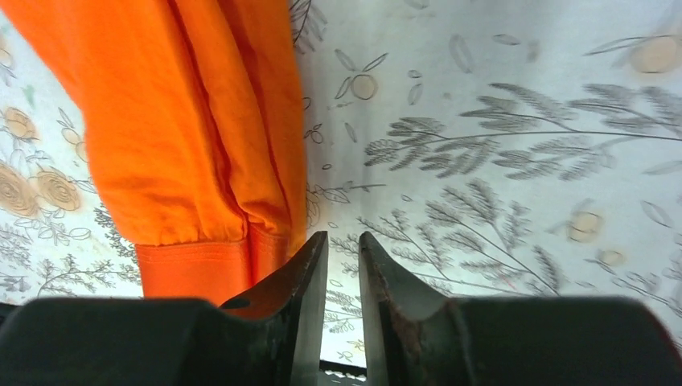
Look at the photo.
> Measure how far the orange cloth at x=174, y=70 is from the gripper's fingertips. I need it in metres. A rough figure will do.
0.09 meters
